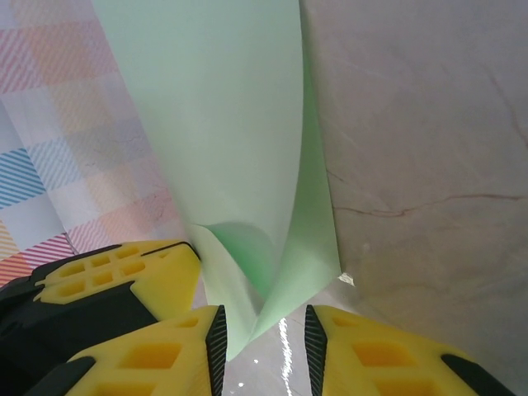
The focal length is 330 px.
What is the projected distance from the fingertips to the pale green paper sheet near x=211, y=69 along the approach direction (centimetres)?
approximately 3.5 cm
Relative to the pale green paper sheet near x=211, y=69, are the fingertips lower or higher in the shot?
lower
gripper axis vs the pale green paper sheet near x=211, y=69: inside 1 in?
no
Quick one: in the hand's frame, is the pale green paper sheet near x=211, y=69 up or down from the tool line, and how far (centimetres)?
up 6.5 cm
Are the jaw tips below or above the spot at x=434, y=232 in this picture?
below
